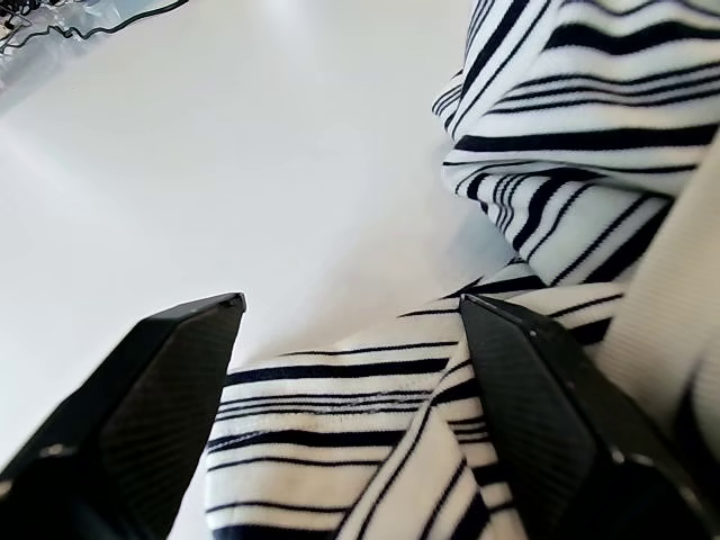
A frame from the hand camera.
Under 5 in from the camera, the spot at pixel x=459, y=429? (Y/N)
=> Y
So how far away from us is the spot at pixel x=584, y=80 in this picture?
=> 7.6 cm
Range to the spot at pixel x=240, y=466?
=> 8.9 cm
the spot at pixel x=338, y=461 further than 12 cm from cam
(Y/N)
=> N
